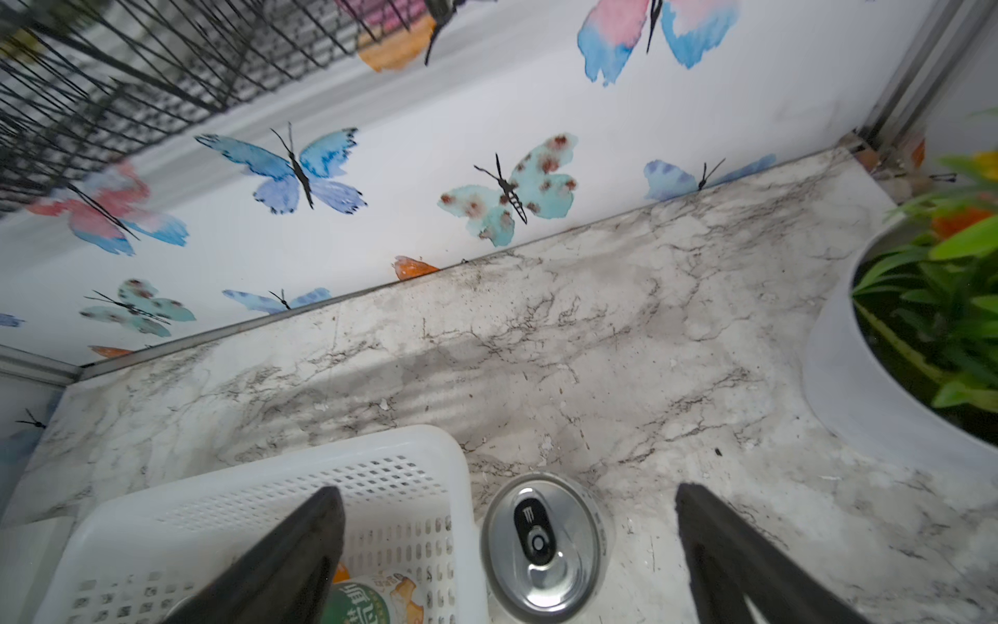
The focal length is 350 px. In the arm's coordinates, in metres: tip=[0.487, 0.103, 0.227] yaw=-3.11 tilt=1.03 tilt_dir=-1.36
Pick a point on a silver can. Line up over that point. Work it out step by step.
Silver can: at (546, 538)
Going straight down, the gripper lands at: (550, 520)
Offset right in the picture ~ -0.002 m
Offset up in the picture ~ -0.007 m
Picture right, in the arm's axes = (cos(yaw), sin(yaw)) = (cos(-3.11), sin(-3.11)) = (-1.000, -0.032)
Picture up, in the arm's axes = (-sin(yaw), cos(yaw)) = (0.032, -1.000)
Move = offset right * picture right + offset up * picture up = -0.002 * (-1.000, -0.032) + (-0.007) * (0.032, -1.000) = (0.002, 0.007) m
Goal = tip + move = (0.487, 0.103) + (0.002, 0.007) = (0.489, 0.110) m
Length of the move = sqrt(0.002**2 + 0.007**2) = 0.007 m
Lined up before the move (within 0.02 m)? 0.007 < 0.02, so yes
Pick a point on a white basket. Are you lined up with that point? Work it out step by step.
White basket: at (161, 538)
Going straight down, the gripper lands at: (550, 520)
Offset right in the picture ~ -0.351 m
Offset up in the picture ~ -0.009 m
Picture right, in the arm's axes = (cos(yaw), sin(yaw)) = (cos(-3.11), sin(-3.11)) = (-1.000, -0.032)
Picture up, in the arm's axes = (-sin(yaw), cos(yaw)) = (0.032, -1.000)
Move = offset right * picture right + offset up * picture up = -0.351 * (-1.000, -0.032) + (-0.009) * (0.032, -1.000) = (0.351, 0.020) m
Goal = tip + move = (0.487, 0.103) + (0.351, 0.020) = (0.838, 0.123) m
Length of the move = sqrt(0.351**2 + 0.020**2) = 0.352 m
Lined up (within 0.02 m)? 0.352 >= 0.02, so no
